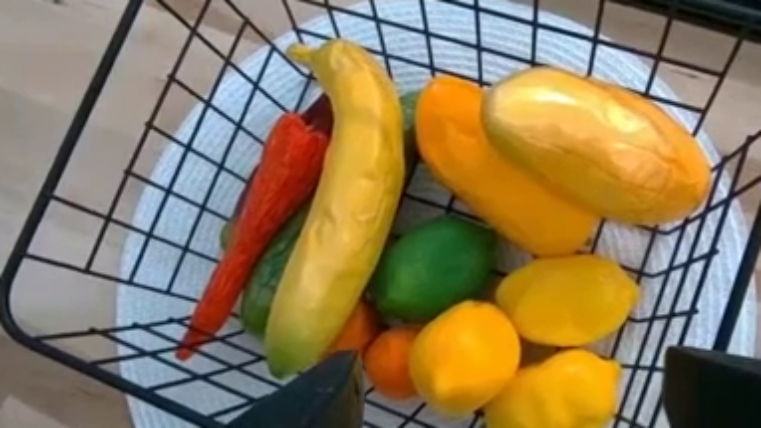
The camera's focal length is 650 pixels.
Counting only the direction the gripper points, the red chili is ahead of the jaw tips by 227 mm.
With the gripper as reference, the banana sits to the left.
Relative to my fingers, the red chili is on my left.
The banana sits 313 mm from the camera.
